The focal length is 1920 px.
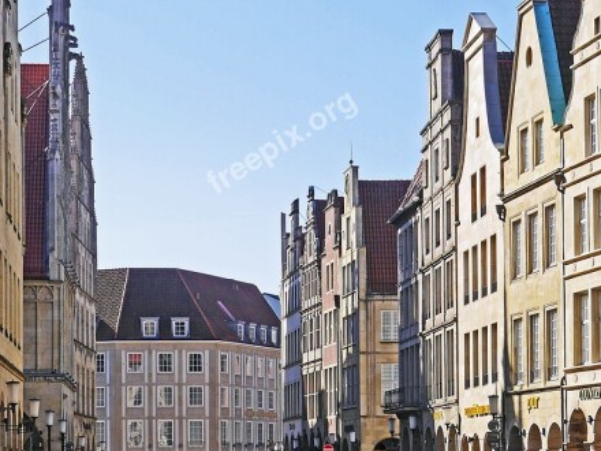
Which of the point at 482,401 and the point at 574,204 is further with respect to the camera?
the point at 482,401

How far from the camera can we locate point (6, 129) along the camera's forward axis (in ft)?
200

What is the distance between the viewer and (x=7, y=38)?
2476 inches

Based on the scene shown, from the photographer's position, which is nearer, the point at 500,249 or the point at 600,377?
the point at 600,377

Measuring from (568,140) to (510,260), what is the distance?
322 inches

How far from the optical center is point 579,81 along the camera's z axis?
5814 centimetres

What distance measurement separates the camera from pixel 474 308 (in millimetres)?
71954

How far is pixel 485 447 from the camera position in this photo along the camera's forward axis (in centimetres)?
6973

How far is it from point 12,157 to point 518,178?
17.2 metres

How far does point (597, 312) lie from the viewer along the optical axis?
57.1 m

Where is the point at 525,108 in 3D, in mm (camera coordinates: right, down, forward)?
(7561, -3929, 64626)

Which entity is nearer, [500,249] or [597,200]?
[597,200]

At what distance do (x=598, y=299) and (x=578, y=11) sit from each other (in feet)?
41.7

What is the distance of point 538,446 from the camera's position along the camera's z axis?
63.6 m

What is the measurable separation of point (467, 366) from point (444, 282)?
5.96 m

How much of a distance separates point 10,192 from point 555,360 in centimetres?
1865

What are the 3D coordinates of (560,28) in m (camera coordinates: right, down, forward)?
(8.79, -6.67, 64.82)

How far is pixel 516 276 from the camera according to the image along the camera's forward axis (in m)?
65.7

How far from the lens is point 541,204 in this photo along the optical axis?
62.4 m

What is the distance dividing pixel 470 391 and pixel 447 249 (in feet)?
23.9

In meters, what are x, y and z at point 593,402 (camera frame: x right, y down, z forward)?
(8.54, 5.15, 56.10)
